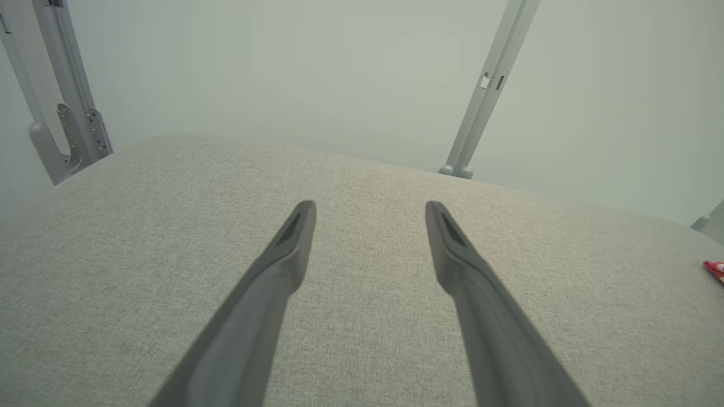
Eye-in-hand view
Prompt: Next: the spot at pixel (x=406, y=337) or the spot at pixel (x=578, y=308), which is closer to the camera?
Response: spot at pixel (x=406, y=337)

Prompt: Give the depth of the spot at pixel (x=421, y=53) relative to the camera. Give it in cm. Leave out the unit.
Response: 61.0

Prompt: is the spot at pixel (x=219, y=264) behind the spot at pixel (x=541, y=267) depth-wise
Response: no

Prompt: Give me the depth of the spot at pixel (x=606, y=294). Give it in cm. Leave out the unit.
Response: 27.2

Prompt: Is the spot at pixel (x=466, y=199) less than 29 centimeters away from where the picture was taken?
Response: no

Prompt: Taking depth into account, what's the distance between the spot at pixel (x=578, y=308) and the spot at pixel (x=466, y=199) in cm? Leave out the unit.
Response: 17.3

